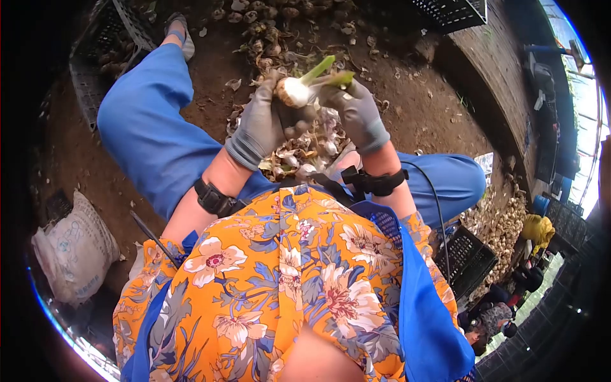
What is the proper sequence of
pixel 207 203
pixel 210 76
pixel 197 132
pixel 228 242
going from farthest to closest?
pixel 210 76, pixel 197 132, pixel 207 203, pixel 228 242

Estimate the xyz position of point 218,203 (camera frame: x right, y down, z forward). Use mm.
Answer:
(-147, 27, 265)

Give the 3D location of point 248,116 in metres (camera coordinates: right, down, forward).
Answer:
(-0.096, -0.096, 0.249)

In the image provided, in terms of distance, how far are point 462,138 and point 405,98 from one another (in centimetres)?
42.2

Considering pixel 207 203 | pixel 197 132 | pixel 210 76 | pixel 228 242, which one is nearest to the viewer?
pixel 228 242

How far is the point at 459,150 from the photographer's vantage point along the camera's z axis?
2.546ft

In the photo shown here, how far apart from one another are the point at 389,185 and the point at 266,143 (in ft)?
0.669

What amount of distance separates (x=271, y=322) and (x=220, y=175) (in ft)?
0.687

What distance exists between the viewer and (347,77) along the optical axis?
25.5cm

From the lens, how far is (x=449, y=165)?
0.350 metres

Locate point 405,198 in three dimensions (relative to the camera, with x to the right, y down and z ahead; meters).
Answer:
(0.152, 0.023, 0.313)

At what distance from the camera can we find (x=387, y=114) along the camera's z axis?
2.100 ft

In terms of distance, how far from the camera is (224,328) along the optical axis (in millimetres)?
103

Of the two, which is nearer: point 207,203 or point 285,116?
point 207,203

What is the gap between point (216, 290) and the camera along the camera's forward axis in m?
0.132

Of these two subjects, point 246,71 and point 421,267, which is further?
point 246,71

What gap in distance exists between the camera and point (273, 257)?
16.9cm

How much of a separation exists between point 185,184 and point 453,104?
1012 millimetres

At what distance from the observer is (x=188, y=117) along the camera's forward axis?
1.677 ft

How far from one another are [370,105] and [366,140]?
5.6cm

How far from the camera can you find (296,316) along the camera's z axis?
131 mm

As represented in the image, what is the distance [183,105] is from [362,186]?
0.448m

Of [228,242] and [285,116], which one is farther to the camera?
[285,116]
